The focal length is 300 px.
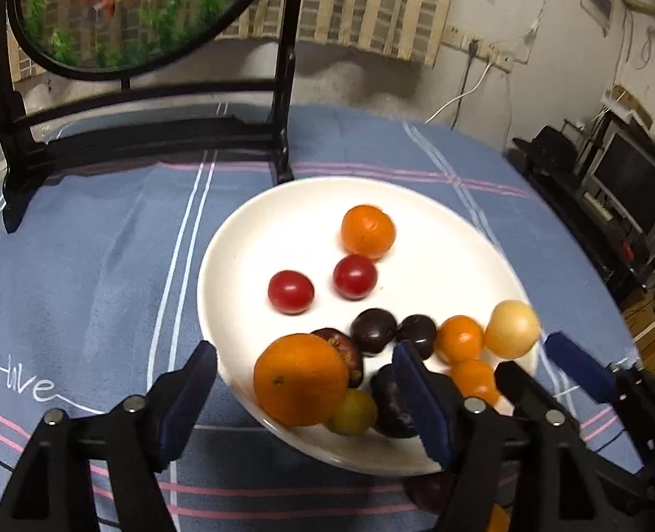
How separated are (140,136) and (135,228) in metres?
0.121

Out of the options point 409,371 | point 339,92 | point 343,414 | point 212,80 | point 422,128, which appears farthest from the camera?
point 339,92

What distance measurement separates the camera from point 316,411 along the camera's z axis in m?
0.122

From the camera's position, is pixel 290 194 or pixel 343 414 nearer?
pixel 343 414

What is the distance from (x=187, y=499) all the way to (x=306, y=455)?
0.073 m

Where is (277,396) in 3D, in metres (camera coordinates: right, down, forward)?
(-0.021, 0.057, 0.121)

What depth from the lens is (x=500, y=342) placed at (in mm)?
166

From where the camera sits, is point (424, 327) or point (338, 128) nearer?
point (424, 327)

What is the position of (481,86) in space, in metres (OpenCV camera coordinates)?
(0.581, -0.654, 0.860)

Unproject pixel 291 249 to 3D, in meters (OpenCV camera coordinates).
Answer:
(-0.028, -0.014, 0.239)

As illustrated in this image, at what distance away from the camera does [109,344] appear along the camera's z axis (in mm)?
158

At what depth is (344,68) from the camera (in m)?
0.803

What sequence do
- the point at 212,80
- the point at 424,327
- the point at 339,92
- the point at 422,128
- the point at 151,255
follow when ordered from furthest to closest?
the point at 339,92 > the point at 422,128 > the point at 212,80 > the point at 151,255 > the point at 424,327

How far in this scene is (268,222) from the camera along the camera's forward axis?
0.783 ft

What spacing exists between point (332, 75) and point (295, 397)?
0.959 metres

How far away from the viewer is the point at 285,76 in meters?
0.258

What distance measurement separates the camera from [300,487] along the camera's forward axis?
0.131 metres

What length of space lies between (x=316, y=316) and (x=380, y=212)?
0.316 ft

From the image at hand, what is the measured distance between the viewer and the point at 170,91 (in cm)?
23.9

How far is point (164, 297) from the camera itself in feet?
0.634

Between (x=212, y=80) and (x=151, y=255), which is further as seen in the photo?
(x=212, y=80)

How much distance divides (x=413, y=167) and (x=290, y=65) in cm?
19.8

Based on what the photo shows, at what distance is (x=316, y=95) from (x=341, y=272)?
86.0 centimetres
